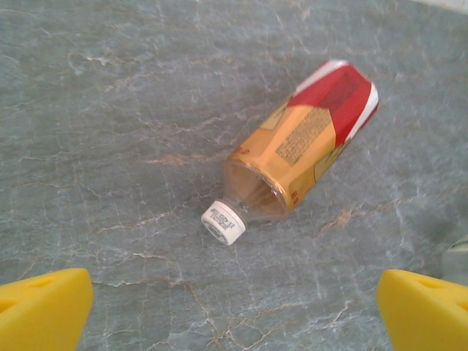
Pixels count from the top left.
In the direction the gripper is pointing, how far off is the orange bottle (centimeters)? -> The orange bottle: 11.4 cm.
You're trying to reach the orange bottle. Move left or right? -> Right for the orange bottle.
